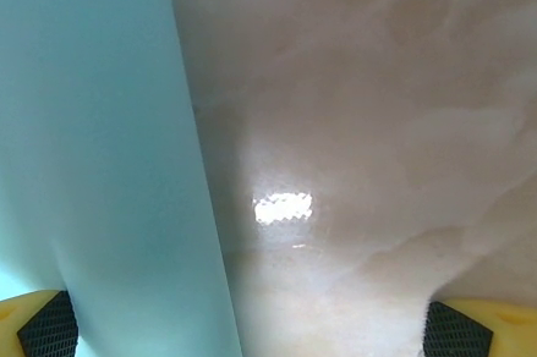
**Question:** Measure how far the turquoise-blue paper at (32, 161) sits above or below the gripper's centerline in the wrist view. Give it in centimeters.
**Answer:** Up by 3.1 cm.

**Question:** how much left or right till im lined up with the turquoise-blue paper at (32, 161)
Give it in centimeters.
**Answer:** Left by 4.0 cm.

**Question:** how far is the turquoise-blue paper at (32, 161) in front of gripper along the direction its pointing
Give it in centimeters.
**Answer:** Approximately 0.6 cm.

